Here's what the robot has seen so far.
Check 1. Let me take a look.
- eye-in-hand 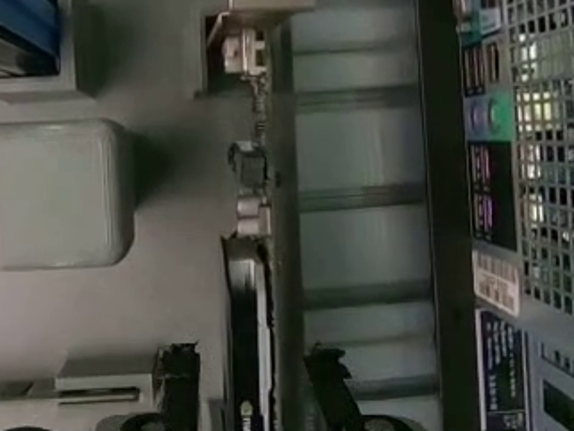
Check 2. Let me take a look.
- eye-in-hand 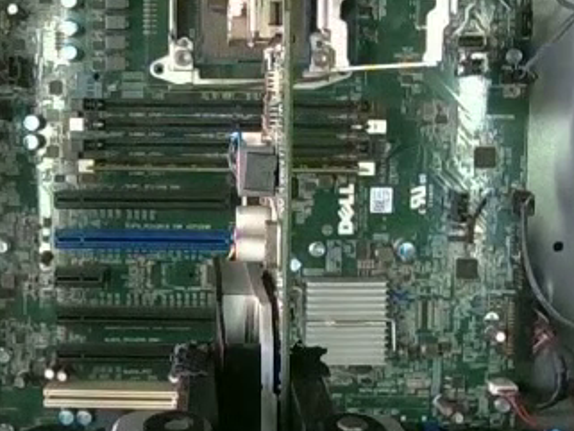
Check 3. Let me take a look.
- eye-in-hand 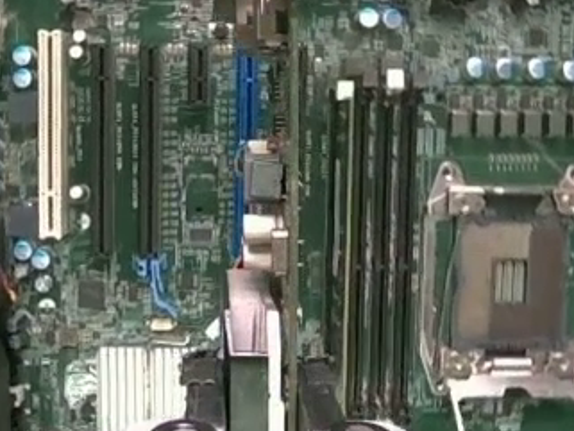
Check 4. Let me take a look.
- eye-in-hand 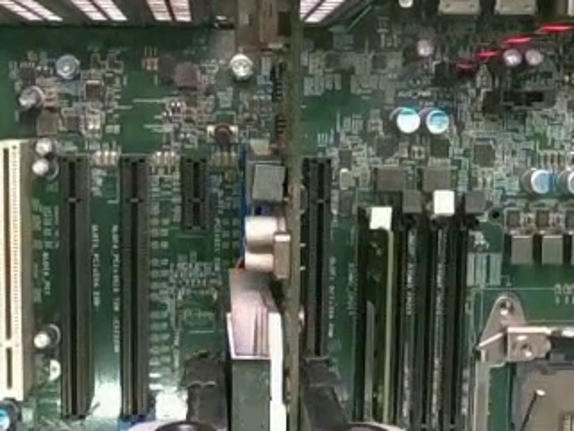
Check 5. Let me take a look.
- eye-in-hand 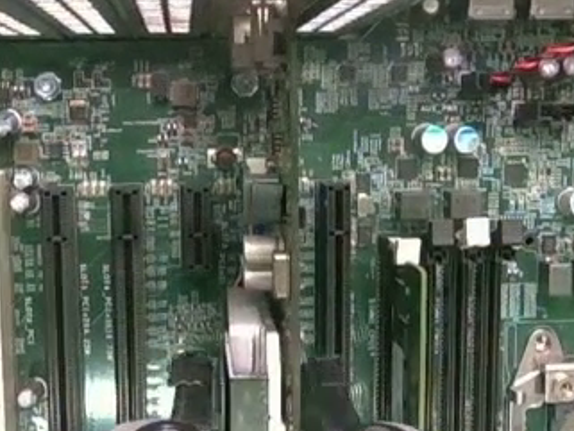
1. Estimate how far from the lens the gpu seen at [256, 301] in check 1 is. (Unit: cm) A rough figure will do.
20 cm
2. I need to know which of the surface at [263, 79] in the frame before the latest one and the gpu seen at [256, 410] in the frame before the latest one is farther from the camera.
The surface at [263, 79] in the frame before the latest one
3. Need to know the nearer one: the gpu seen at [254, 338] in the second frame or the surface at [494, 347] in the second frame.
The gpu seen at [254, 338] in the second frame
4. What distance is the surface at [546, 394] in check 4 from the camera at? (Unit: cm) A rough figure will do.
26 cm
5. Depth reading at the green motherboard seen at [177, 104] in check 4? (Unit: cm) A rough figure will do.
23 cm
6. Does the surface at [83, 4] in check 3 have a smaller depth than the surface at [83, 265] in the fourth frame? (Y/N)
N
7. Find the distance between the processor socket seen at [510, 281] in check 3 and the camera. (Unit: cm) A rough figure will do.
32 cm
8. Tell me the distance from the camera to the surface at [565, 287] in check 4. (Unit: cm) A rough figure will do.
26 cm
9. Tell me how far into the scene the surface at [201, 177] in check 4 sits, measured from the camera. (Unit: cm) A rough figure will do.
23 cm
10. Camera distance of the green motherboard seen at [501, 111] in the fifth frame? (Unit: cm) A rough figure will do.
22 cm
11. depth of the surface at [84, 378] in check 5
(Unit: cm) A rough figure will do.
21 cm
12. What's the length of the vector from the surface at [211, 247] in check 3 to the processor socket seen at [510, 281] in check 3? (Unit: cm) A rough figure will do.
13 cm
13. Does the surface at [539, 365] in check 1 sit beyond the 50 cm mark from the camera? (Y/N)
N
